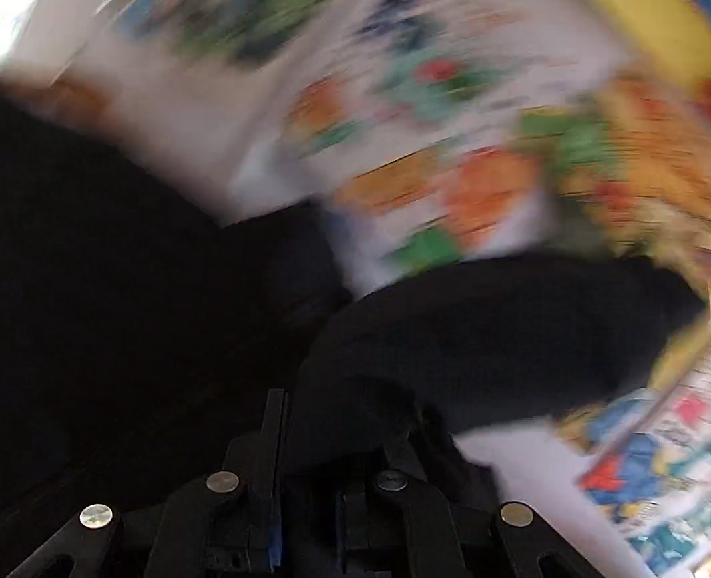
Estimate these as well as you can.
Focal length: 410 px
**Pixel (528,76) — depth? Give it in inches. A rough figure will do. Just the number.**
15

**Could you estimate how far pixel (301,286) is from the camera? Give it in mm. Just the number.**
304

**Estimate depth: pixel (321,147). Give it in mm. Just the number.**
441

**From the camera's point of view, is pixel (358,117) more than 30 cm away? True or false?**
true

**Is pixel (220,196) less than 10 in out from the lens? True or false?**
false

